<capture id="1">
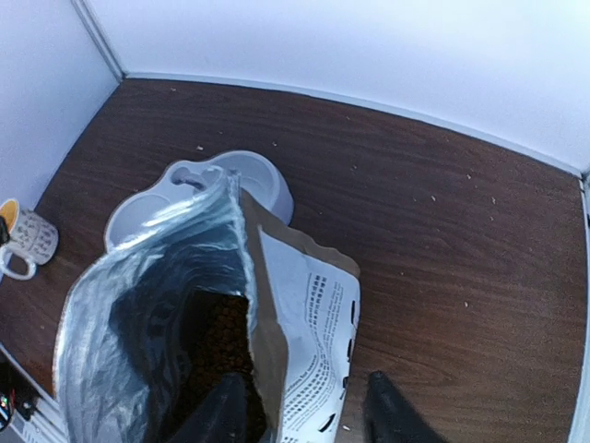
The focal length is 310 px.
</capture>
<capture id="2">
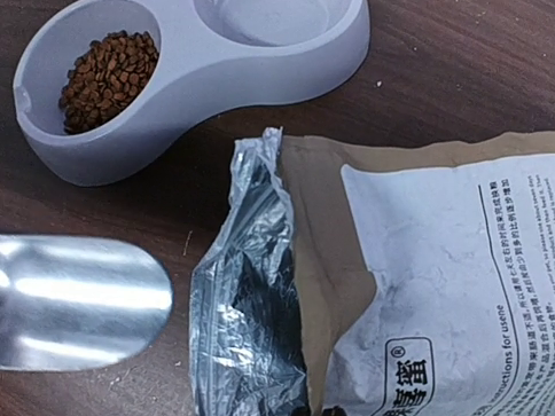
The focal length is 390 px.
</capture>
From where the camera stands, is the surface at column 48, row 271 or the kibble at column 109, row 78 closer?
The surface at column 48, row 271.

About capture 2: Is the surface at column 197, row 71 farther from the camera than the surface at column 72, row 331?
Yep.

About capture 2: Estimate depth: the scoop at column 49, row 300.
13.2cm.

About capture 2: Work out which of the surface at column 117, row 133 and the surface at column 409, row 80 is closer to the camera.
The surface at column 117, row 133.

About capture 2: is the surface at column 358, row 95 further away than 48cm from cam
Nope.

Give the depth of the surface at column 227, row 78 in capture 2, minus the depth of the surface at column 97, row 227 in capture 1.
-22.7cm.

